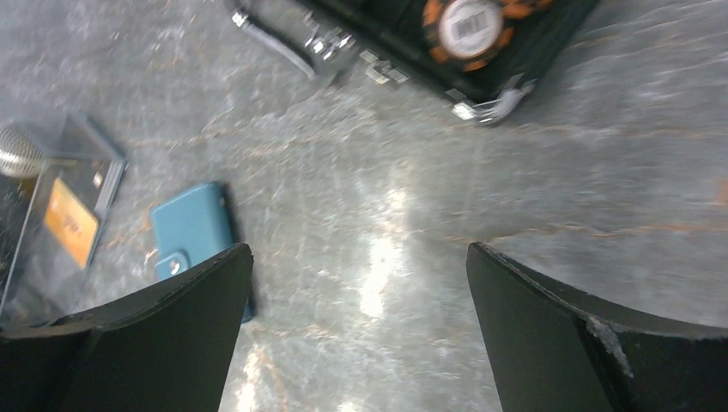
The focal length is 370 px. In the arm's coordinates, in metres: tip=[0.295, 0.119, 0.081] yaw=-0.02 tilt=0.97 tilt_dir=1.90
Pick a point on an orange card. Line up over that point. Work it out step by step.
Orange card: pixel (71, 222)
Spot straight below the gripper: (414, 237)
Error right in the image ≈ -0.365 m
Error up in the image ≈ 0.002 m
Image right, in the arm's axes = (cos(yaw), sin(yaw)) = (cos(-0.02), sin(-0.02)) = (1.000, -0.020)
Image up, in the arm's axes = (-sin(yaw), cos(yaw)) = (0.020, 1.000)
Move = error right * image right + error up * image up = -0.365 * (1.000, -0.020) + 0.002 * (0.020, 1.000) = (-0.365, 0.009) m
Target = tip + move = (0.295, 0.119) + (-0.365, 0.009) = (-0.070, 0.128) m
Distance to move = sqrt((-0.365)^2 + 0.009^2) = 0.365 m
Lined up already (within 0.02 m)? 0.365 >= 0.02, so no
